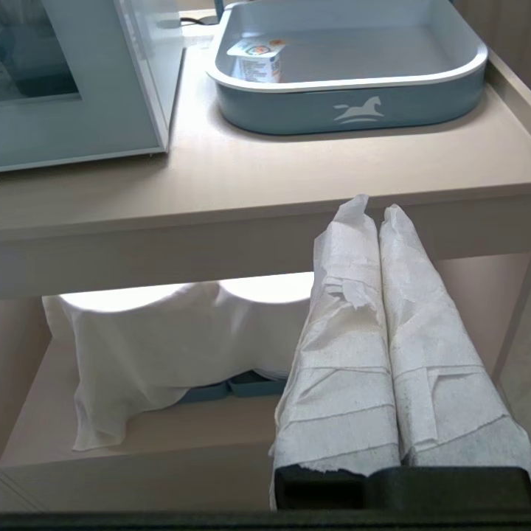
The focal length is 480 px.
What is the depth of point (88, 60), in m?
0.452
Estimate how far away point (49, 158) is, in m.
0.506
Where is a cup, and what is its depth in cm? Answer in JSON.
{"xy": [258, 60], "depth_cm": 57.6}
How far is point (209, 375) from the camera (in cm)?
81.5
